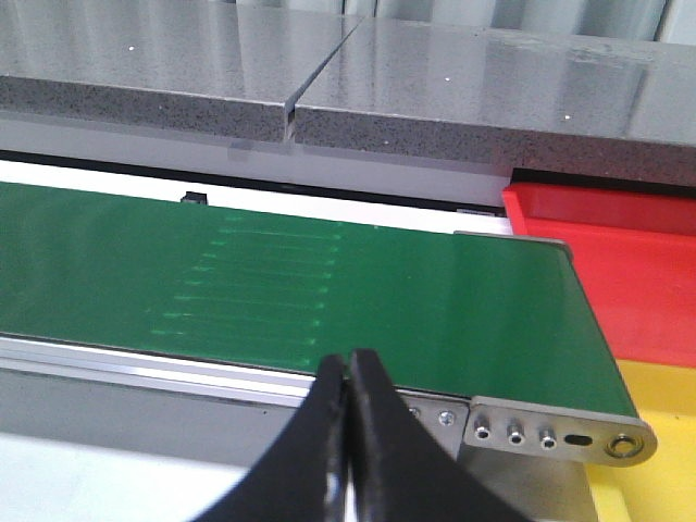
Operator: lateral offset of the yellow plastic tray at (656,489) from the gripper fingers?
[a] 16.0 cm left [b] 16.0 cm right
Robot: [b]
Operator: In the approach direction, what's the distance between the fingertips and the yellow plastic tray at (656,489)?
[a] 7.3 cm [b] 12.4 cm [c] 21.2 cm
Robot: [b]
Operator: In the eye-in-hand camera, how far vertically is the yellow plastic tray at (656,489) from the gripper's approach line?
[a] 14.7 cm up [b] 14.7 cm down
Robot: [b]
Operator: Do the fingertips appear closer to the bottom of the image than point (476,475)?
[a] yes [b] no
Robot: [b]
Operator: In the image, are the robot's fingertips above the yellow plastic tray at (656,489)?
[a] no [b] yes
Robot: [b]
